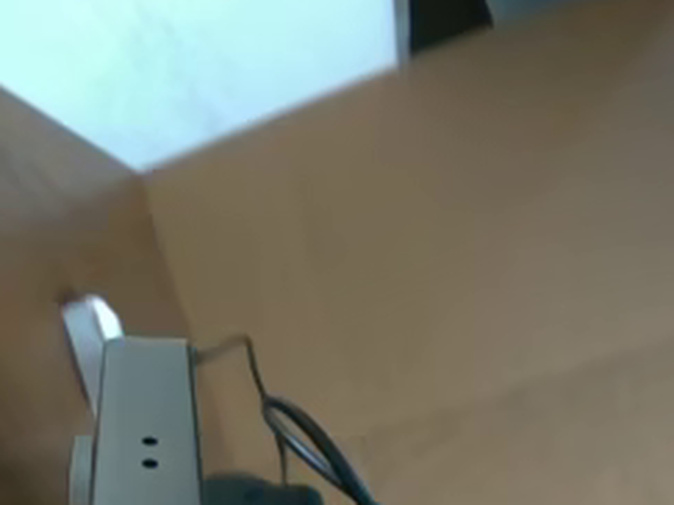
### What depth would a depth sensor at the camera report for point (467, 115)? Roughly is fine.
1.14m or so.

### How far into the scene is point (345, 240), counting from the camera? Roughly is fine.
I'd say 1.14m.

### Determine whether point (95, 40) is positioned at a distance of less than 1m from the camera. Return a boolean.
True

### Looking at this photo, what's the depth of point (123, 362)? Roughly is fine.
Point (123, 362) sits about 0.12m away.

### So how far away from us is point (292, 267) in this picture? Roughly is fine.
I'd say 1.14m.

### What's the distance to point (411, 334) from the camera position? Roughly is fine.
Close to 1.11m.

